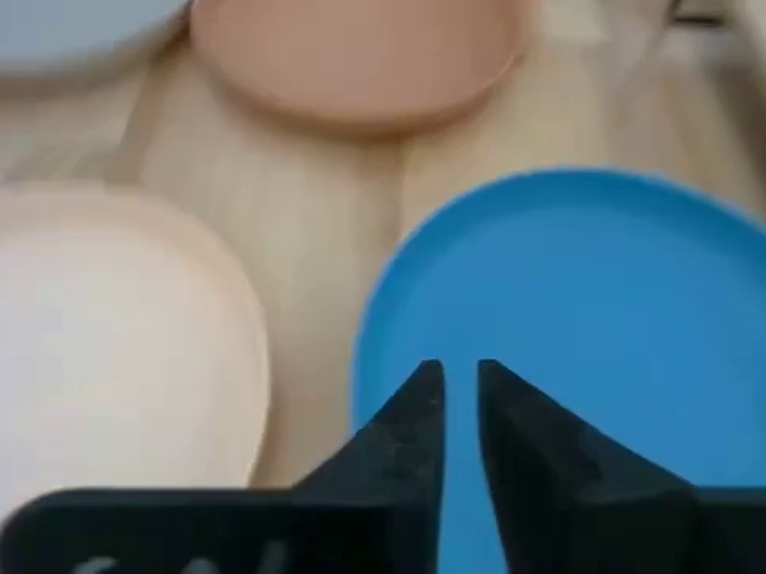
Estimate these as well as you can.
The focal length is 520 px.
you're the gripper. is the blue plate located at (629,334) less than 10in from your fingertips? Reply YES or NO.
YES
